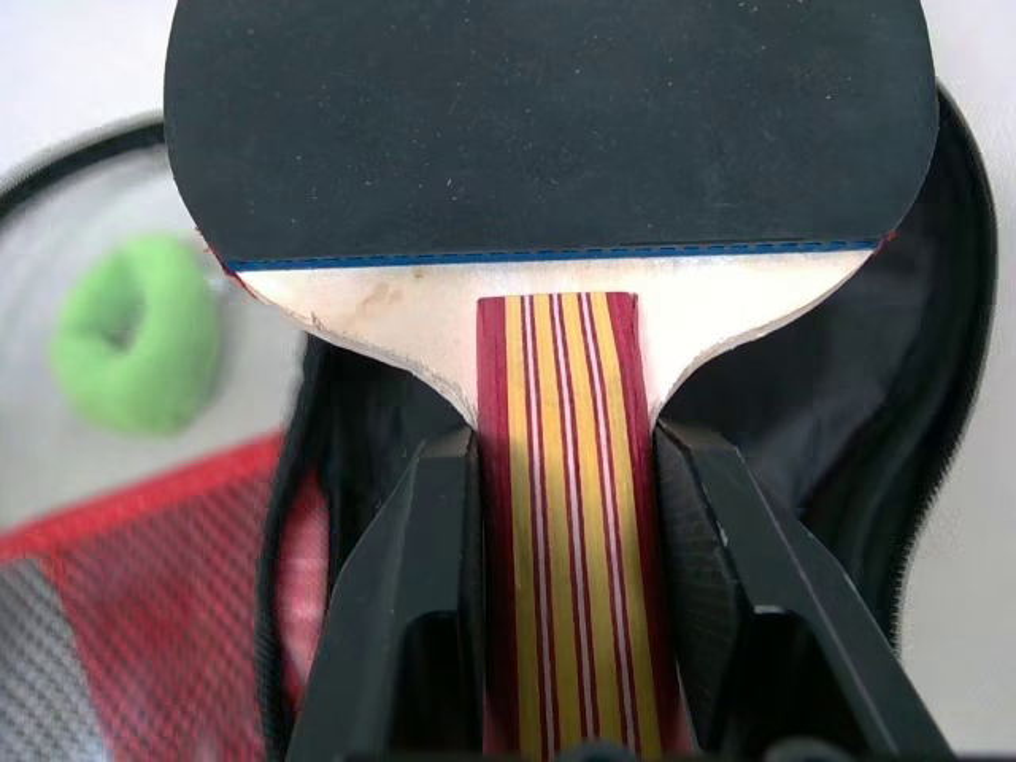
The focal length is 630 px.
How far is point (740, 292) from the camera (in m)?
0.10
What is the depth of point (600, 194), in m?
0.11
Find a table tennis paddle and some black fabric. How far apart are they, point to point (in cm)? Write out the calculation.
Table tennis paddle: pixel (534, 205), depth ≈ 10.6 cm
Black fabric: pixel (354, 127), depth ≈ 10.8 cm
Difference in the image plane ≈ 3.4 cm
Depth difference = 10.8 - 10.6 = 0.2 cm
Total distance = √(difference in the image plane² + depth difference²) = √(3.4² + 0.2²) = 3.4 cm
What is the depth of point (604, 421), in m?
0.09
